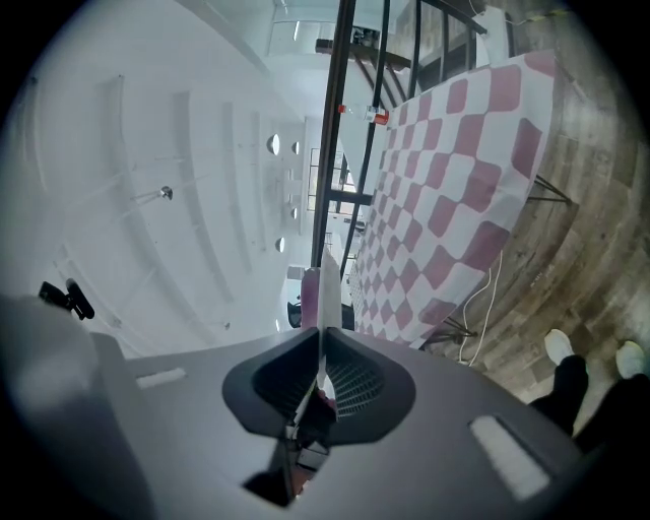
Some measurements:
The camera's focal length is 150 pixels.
Of the two, point <185, 240> and point <382, 137>, the farther is point <185, 240>.
Point <358, 194> is at a depth of 34 inches.
Point <442, 177> has a depth from the camera of 11 inches.
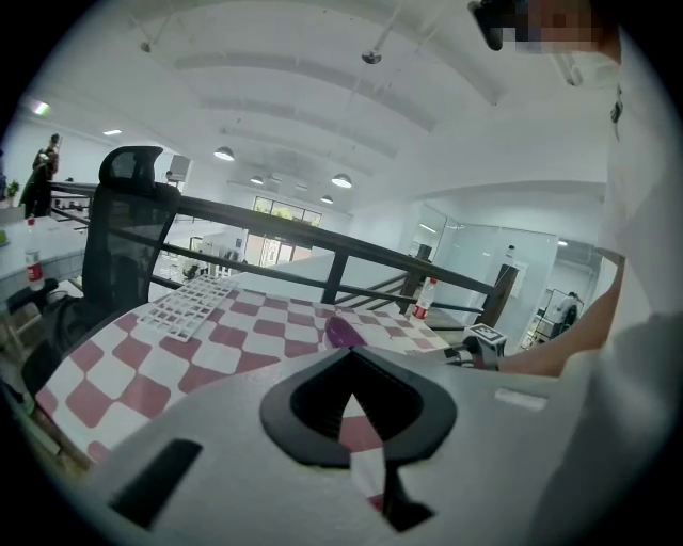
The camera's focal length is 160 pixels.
Of the two, point <288, 237> and point <447, 300>, the farther is point <447, 300>.
Point <476, 172> is at a depth of 66 inches.
Point <464, 258> has a depth from the camera of 144 inches.
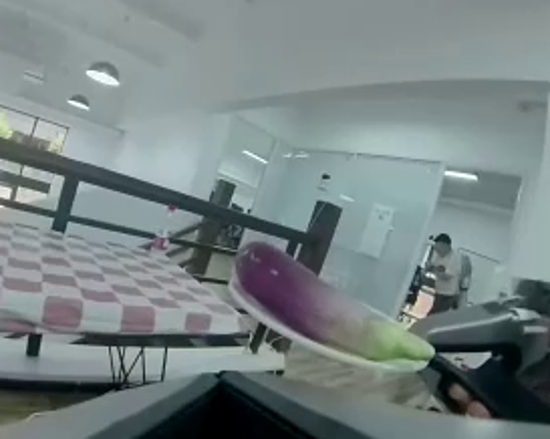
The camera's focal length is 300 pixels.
Of the two, point <266, 145> and point <156, 15>, the farther is point <266, 145>.
Point <379, 143> is at a depth of 180 inches.
Point <411, 242> has a depth from the camera of 152 inches.
